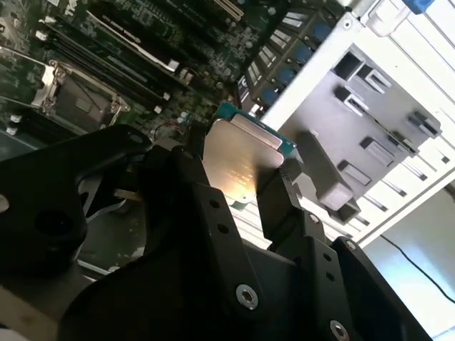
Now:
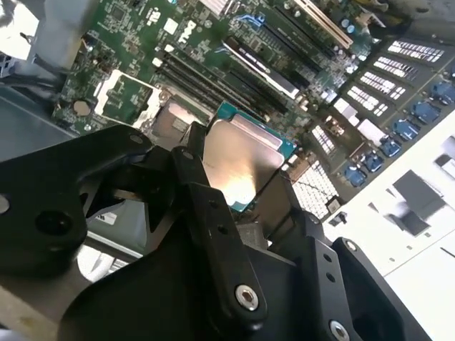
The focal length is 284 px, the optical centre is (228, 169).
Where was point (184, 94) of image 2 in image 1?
[81, 71]
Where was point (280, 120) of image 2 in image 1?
[186, 99]
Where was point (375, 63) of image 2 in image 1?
[271, 37]
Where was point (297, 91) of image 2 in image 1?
[176, 63]
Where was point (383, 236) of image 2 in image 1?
hidden
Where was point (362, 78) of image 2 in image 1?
[260, 53]
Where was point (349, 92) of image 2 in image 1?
[249, 68]
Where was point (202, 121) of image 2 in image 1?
[103, 100]
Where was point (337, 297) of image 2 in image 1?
on the gripper
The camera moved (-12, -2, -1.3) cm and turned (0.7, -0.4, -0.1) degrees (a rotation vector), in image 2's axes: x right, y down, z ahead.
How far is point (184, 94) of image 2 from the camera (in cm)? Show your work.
Same point in image 1: (81, 71)
Lens distortion: small
Without the rotation = (81, 71) rotated by (-0.7, 0.4, 0.1) degrees = (84, 75)
Disparity in x = 84 - 184 = -100 px
Pixels from centre = 84 - 228 = -144 px
Depth = (focal length * move right - pixels from centre * move ahead) / disparity = (284 * (-12) - (-144) * (-1.3)) / (-100) = (-3408 - 187.2) / (-100) = -3595.2 / (-100) = 36.0 cm
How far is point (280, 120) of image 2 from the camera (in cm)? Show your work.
Same point in image 1: (186, 99)
Lens distortion: small
Without the rotation = (186, 99) rotated by (-0.7, 0.4, 0.1) degrees = (188, 103)
Disparity in x = 188 - 280 = -92 px
Pixels from centre = 188 - 228 = -40 px
Depth = (focal length * move right - pixels from centre * move ahead) / disparity = (284 * (-12) - (-40) * (-1.3)) / (-92) = (-3408 - 52) / (-92) = -3460 / (-92) = 37.6 cm
